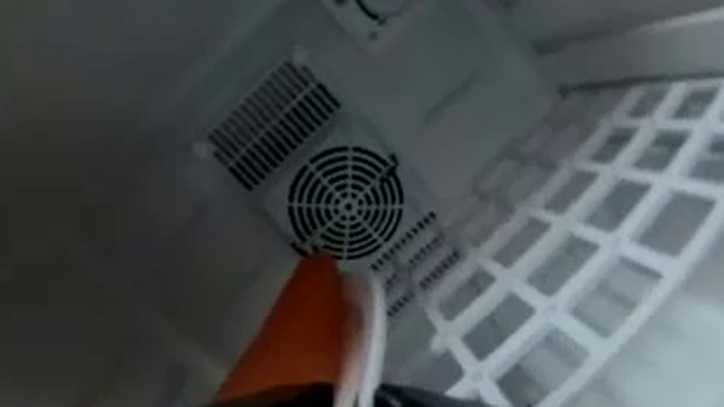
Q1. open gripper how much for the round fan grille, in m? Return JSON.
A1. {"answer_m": 0.080}

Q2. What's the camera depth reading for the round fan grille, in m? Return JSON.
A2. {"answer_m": 0.238}

